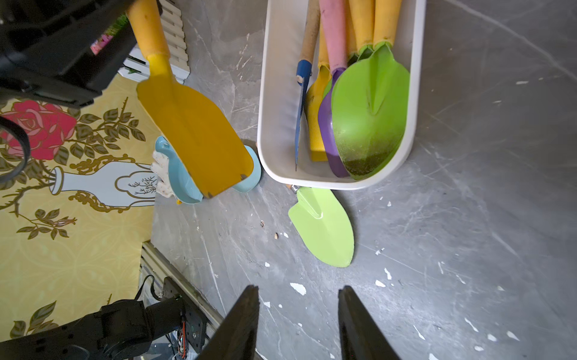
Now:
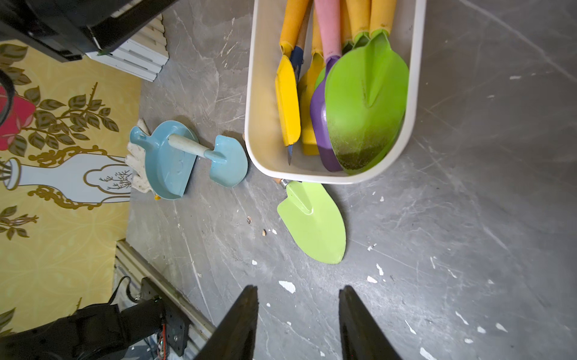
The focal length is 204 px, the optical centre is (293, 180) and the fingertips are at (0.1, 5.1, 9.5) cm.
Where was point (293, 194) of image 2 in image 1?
[303, 199]
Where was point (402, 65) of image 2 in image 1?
[405, 74]
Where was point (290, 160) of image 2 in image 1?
[297, 166]
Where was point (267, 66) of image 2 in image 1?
[280, 78]
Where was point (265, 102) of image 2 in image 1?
[276, 112]
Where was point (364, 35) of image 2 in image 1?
[368, 47]
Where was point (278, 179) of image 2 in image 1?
[288, 185]
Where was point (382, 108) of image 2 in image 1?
[386, 116]
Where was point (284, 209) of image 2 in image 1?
[294, 213]
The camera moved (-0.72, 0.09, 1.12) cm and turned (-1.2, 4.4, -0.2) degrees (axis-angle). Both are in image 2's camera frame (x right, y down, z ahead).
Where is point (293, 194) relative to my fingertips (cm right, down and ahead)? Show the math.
Same point in image 1: (303, 199)
Lens distortion: small
Without the rotation = (303, 199) rotated by (1.2, -4.4, 0.2) degrees = (287, 195)
Disparity in x = 287 - 293 = -6 px, too small to triangulate
Depth by eye ≈ 25.7 cm
Right of the camera ≈ -0.1 cm
Down from the camera ≈ 1.6 cm
Offset = (right, down, depth) - fingertips = (-0.1, 1.6, 25.7) - (0.1, 5.1, 9.5) = (-0.2, -3.5, 16.2) cm
Between the fingers? no
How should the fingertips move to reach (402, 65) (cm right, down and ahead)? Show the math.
Same point in image 1: (405, 74)
Lens distortion: small
Without the rotation = (405, 74) rotated by (1.2, -4.4, 0.2) degrees = (387, 73)
Disparity in x = 387 - 402 = -15 px
Pixels from centre = 387 - 293 = 94 px
Depth = (focal length · move right - pixels from centre · move ahead) / disparity = (204 · (-0.72) - 94 · 1.12) / (-15) = (-146.88 - 105.28) / (-15) = -252.16 / (-15) = 16.8 cm
Right of the camera ≈ 8.9 cm
Down from the camera ≈ -8.9 cm
Offset = (right, down, depth) - fingertips = (8.9, -8.9, 16.8) - (0.1, 5.1, 9.5) = (8.8, -14.0, 7.3) cm
Between the fingers? no
